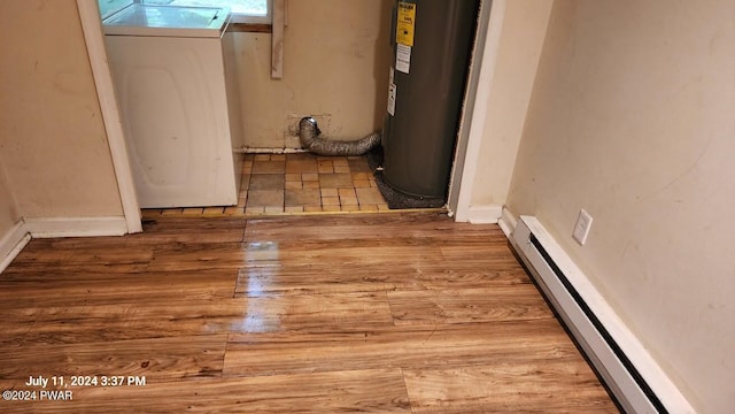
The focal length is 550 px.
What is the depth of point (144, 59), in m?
3.24
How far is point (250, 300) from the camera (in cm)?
295.4
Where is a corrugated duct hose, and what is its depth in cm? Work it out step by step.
Pixel: (333, 145)
Edges: (299, 135), (379, 143)
Apparent size = √((379 − 299)² + (143 − 135)²) = 80 px
True size ≈ 66.8 cm
Depth = focal length × true size / apparent size = 550 × 66.8 / 80 = 459.2 cm
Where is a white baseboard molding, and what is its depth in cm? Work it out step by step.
Pixel: (76, 227)
Edges: (26, 228), (126, 225)
Apparent size = √((126 − 26)² + (228 − 225)²) = 100 px
True size ≈ 61.1 cm
Depth = focal length × true size / apparent size = 550 × 61.1 / 100 = 336.1 cm
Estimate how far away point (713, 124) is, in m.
2.19
